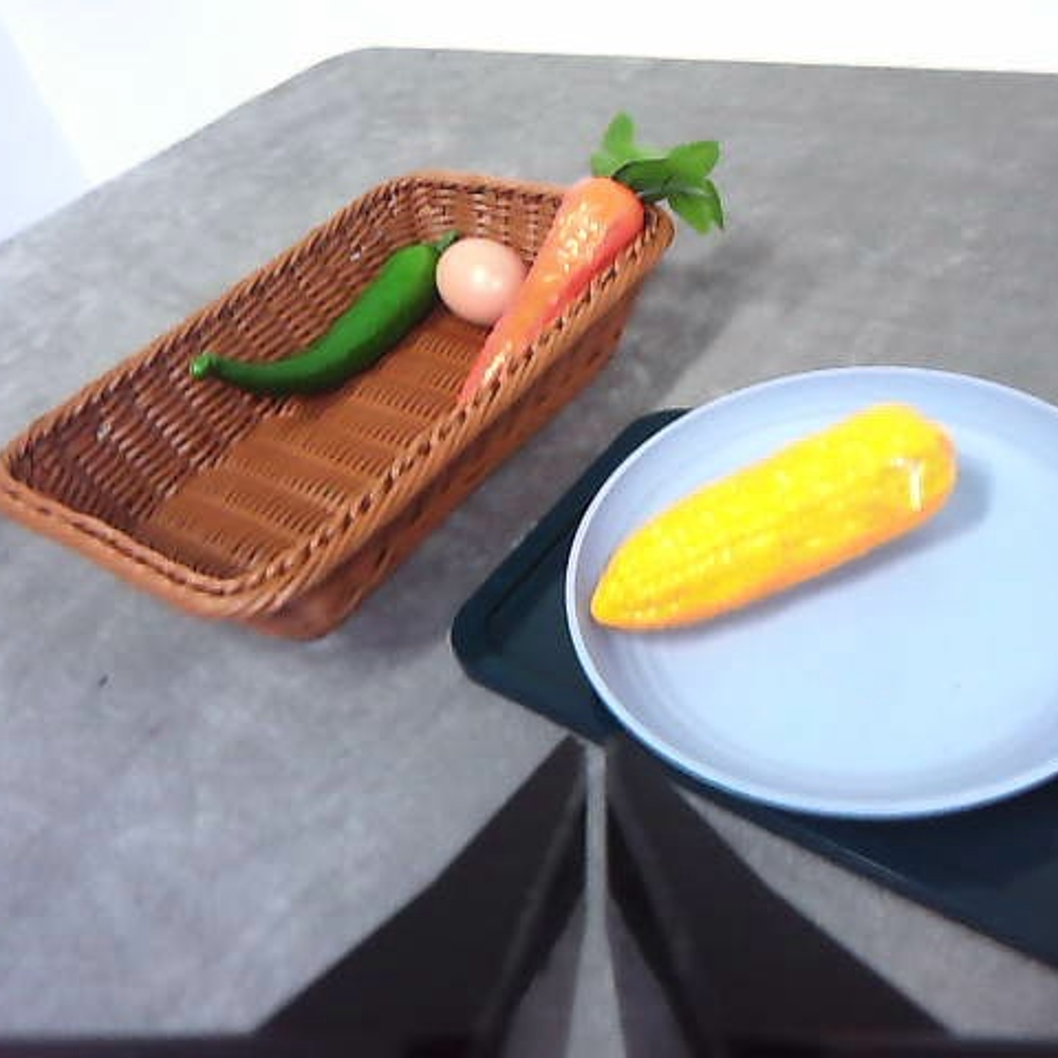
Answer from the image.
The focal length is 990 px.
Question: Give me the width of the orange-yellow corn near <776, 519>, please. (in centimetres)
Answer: 4.4 centimetres

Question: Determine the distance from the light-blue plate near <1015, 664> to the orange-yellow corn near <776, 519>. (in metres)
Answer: 0.088 metres

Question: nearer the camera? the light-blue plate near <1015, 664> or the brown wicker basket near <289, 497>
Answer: The light-blue plate

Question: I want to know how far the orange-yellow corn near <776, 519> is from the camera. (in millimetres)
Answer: 333 millimetres

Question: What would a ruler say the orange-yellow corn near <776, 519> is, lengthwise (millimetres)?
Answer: 136 millimetres

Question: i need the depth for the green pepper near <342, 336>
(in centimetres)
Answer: 50.3 centimetres

